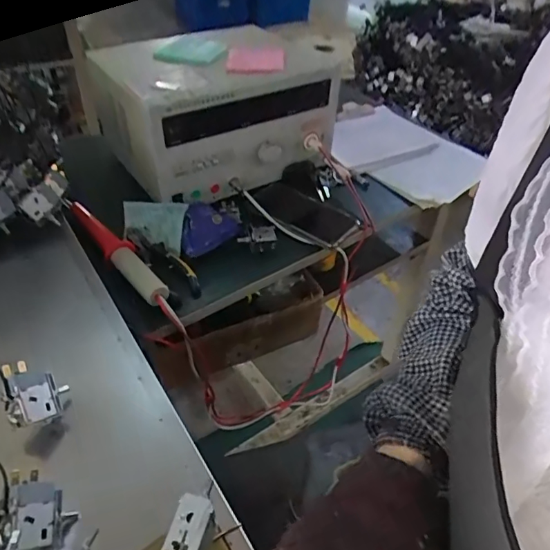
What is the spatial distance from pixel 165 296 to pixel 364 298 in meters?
1.031

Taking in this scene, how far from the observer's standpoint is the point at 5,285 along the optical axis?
62.5cm

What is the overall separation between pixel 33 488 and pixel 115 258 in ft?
1.064

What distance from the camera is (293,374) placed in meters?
1.478

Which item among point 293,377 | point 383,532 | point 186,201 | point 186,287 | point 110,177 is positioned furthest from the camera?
point 293,377

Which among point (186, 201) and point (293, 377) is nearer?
point (186, 201)

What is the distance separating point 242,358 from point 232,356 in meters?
0.023

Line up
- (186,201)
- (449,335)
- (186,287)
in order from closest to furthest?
(449,335)
(186,287)
(186,201)

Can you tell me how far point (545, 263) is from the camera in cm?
21.9

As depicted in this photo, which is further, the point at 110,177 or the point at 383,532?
the point at 110,177

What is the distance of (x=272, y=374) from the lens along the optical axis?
142.6 cm

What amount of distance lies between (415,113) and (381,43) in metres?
0.428

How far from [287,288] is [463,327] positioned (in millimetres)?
399

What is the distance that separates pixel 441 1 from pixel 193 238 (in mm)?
2447

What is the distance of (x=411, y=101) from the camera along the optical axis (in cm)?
205.9

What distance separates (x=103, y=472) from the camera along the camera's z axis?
651mm

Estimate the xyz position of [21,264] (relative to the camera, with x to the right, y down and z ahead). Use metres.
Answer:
(-0.324, -0.014, 0.614)

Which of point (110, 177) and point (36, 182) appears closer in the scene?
point (36, 182)

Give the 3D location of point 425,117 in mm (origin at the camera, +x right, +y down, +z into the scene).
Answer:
(627, -653, 1991)

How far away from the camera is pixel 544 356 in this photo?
22.2cm

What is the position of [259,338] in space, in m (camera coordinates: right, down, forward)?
(-0.024, 0.097, 0.734)

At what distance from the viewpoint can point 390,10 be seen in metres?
2.401

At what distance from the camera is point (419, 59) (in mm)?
2050
